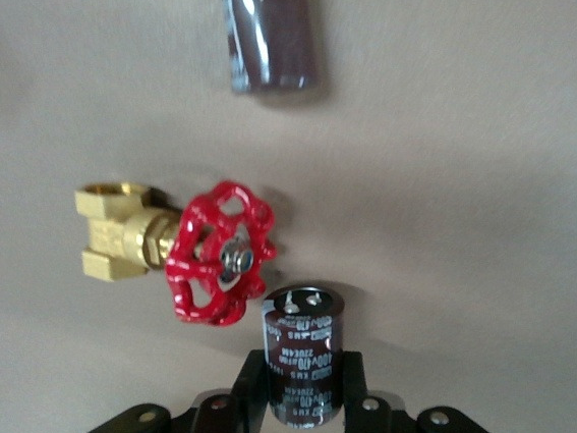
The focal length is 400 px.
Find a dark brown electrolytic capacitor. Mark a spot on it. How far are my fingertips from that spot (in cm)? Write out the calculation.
Where the fingertips would meet: pixel (304, 388), depth ~ 16.4 cm
Dark brown electrolytic capacitor: pixel (268, 20), depth ~ 11.4 cm
Forward = object depth - fingertip depth = 11.4 - 16.4 = -5.0 cm
Right of the fingertips ~ -0.7 cm
Down from the fingertips ~ -12.5 cm
Straight-line distance = sqrt(forward**2 + right**2 + down**2) = sqrt((-5.0)**2 + (-0.7)**2 + (-12.5)**2) = 13.5 cm
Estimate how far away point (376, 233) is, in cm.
15.8
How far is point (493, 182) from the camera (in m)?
0.148
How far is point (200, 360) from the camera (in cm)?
18.6
